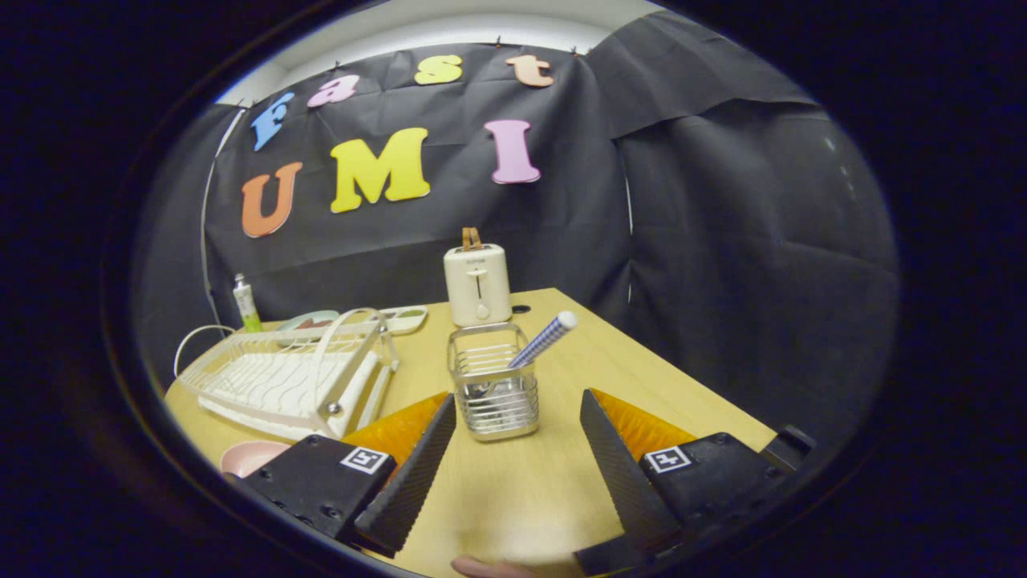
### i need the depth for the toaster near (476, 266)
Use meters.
0.464

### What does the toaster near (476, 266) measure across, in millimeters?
117

